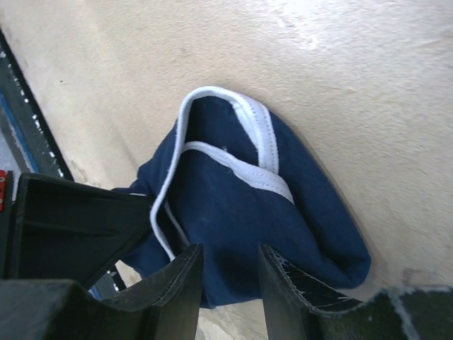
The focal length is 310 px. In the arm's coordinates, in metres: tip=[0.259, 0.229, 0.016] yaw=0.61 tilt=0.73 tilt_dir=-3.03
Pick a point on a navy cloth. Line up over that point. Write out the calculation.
Navy cloth: pixel (234, 216)
Where the gripper would land: (238, 243)
Gap right in the picture ≈ -0.002 m
Gap up in the picture ≈ 0.014 m
Picture right, in the arm's axes = (cos(yaw), sin(yaw)) = (cos(0.61), sin(0.61)) = (0.820, 0.573)
Picture up, in the arm's axes = (-sin(yaw), cos(yaw)) = (-0.573, 0.820)
Move = gap right * picture right + gap up * picture up = -0.002 * (0.820, 0.573) + 0.014 * (-0.573, 0.820) = (-0.010, 0.010) m
Goal = tip + move = (0.259, 0.229) + (-0.010, 0.010) = (0.249, 0.239) m
Distance to move = sqrt((-0.010)^2 + 0.010^2) = 0.014 m
Already lined up (within 0.02 m)? 0.014 < 0.02, so yes
